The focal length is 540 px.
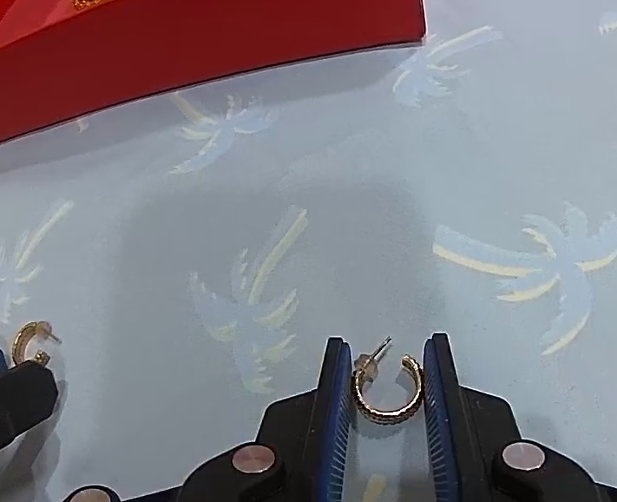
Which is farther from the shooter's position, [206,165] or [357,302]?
[206,165]

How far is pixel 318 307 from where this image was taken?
0.148 metres

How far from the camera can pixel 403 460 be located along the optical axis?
0.120 meters

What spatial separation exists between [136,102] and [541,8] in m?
0.175

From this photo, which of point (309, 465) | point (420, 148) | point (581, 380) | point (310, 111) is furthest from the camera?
point (310, 111)

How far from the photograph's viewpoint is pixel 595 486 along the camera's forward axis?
6.6cm

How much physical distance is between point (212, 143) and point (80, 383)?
96mm

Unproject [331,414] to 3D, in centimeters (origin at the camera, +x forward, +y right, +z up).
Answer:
(9.5, 0.4, -3.0)

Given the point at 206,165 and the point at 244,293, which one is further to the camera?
the point at 206,165

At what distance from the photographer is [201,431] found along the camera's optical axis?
0.139 metres

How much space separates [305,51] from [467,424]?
156 mm

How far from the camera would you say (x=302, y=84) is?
0.195 metres

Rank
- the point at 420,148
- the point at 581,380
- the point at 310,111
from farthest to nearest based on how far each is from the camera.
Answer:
the point at 310,111 > the point at 420,148 > the point at 581,380

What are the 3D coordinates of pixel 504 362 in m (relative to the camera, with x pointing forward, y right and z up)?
(0.124, 0.048, -0.028)

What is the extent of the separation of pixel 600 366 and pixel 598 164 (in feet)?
0.208

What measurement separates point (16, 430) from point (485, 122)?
175 mm

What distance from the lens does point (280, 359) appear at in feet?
0.470

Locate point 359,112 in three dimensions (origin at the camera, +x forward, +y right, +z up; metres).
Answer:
(0.180, 0.017, 0.047)

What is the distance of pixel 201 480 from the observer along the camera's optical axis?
77 mm

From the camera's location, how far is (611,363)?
0.115 m

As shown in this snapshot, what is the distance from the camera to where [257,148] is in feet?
0.607

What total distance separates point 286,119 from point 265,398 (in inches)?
3.88
